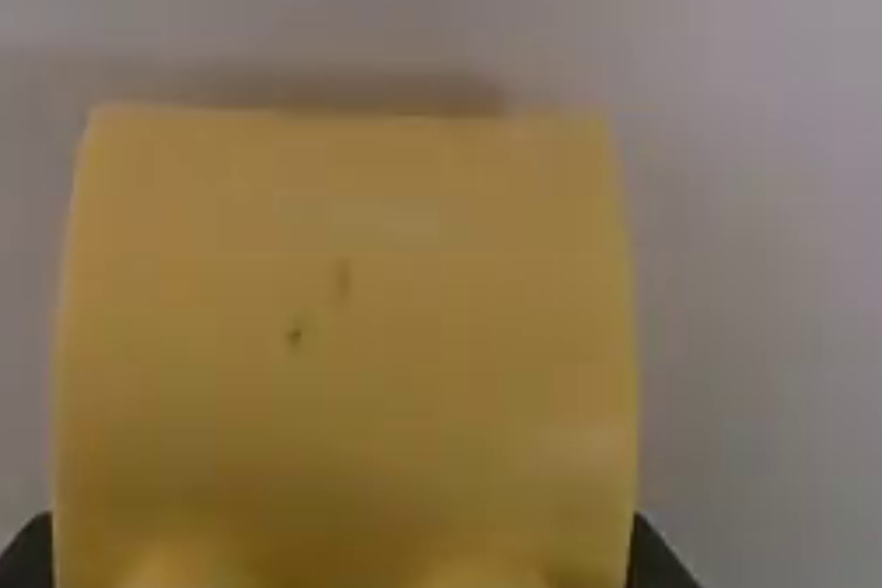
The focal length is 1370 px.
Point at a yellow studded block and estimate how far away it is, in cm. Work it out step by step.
Pixel: (348, 379)
Opposite edges: (57, 516), (631, 516)
Apparent size = 631 - 57 = 574 px
Physical size ~ 3.1 cm
Depth = focal length * physical size / apparent size = 1370 * 3.1 / 574 = 7.4 cm
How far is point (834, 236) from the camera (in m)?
0.094
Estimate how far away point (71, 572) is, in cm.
7.3
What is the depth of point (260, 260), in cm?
7.5
